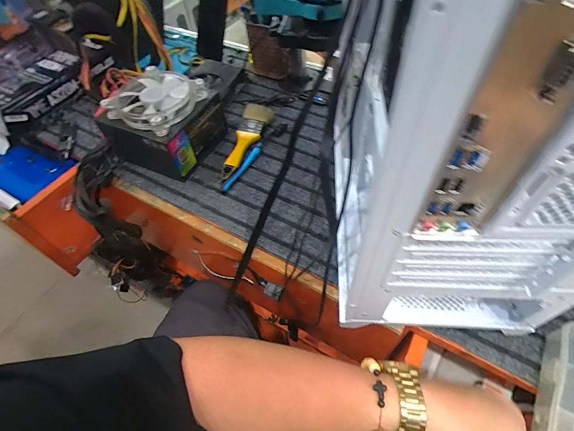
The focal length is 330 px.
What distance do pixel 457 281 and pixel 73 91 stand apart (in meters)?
0.785

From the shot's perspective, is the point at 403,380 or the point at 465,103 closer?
the point at 465,103

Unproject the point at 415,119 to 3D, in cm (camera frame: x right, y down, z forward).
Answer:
(5.9, -4.4, 15.0)

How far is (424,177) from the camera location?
0.179 metres

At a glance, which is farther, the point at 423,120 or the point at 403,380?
the point at 403,380

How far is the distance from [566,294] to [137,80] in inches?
24.36

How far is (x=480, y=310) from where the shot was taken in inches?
14.91

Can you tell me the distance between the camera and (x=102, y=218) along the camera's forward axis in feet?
1.770

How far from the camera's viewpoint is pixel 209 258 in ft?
2.340

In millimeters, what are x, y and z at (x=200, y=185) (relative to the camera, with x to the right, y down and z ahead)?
(-146, -50, 554)

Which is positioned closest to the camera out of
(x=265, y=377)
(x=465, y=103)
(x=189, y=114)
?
(x=465, y=103)

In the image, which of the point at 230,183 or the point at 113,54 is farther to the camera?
the point at 113,54

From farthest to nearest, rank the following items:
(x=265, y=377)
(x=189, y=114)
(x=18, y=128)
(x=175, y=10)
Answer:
(x=175, y=10) → (x=18, y=128) → (x=189, y=114) → (x=265, y=377)

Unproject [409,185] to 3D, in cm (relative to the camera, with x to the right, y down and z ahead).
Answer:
(7.0, -1.7, 18.7)

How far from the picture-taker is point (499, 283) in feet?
0.912

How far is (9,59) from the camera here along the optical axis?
0.725m

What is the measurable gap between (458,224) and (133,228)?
571 millimetres

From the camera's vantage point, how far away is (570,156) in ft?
0.523

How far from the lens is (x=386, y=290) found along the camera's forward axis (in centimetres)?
30.1

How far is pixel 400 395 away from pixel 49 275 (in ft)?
5.728

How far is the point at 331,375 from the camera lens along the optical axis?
297 millimetres

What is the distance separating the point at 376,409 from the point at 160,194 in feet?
1.435

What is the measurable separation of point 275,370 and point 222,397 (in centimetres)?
5.1
